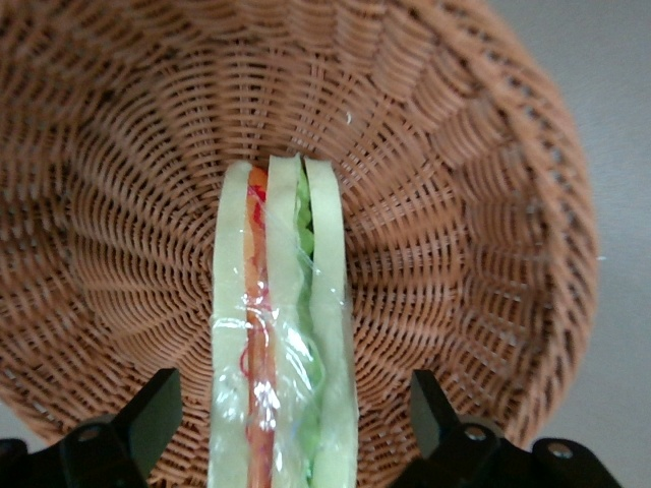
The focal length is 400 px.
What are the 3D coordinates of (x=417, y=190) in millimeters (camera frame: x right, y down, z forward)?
(41, -27, 181)

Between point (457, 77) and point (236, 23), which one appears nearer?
point (457, 77)

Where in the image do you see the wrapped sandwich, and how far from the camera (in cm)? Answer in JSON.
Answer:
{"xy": [283, 336], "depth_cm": 13.6}

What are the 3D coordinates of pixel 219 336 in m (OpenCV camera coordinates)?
(-0.038, 0.030, 0.136)

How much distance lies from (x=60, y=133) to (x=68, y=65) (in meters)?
0.036

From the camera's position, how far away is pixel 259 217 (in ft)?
0.496

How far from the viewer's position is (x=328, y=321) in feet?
0.465

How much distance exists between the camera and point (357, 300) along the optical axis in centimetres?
20.3

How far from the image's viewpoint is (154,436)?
0.126 metres

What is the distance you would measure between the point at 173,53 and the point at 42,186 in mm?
97

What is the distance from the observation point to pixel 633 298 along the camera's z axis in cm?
20.5

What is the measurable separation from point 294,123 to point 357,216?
52mm

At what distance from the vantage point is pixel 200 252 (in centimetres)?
21.0

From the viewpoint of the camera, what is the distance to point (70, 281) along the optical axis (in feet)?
0.730

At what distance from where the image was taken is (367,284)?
0.201 m

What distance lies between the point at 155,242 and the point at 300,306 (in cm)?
10.7

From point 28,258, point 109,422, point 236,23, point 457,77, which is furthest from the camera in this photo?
point 28,258

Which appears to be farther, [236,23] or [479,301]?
[479,301]
